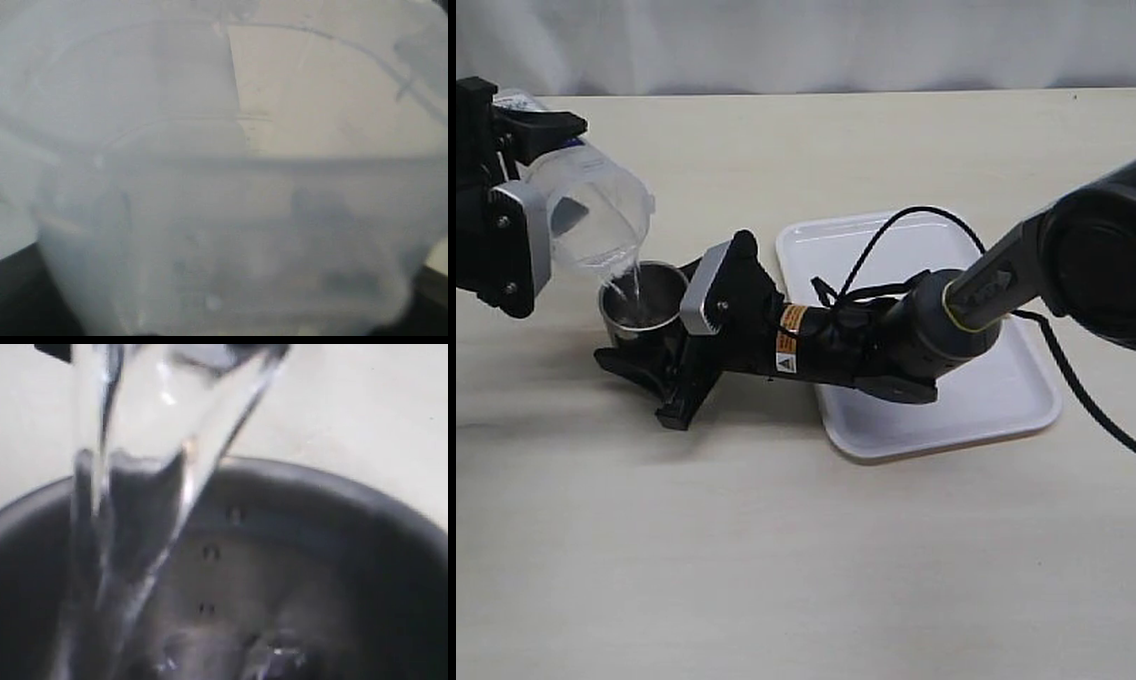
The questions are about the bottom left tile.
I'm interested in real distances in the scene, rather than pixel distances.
line length the spot at [20, 361] to the spot at [29, 458]: 185 mm
depth reading for the spot at [347, 399]: 420 mm
the spot at [64, 399] depth: 377 mm
farther-by the spot at [20, 361] vs the spot at [415, 451]: 100 mm
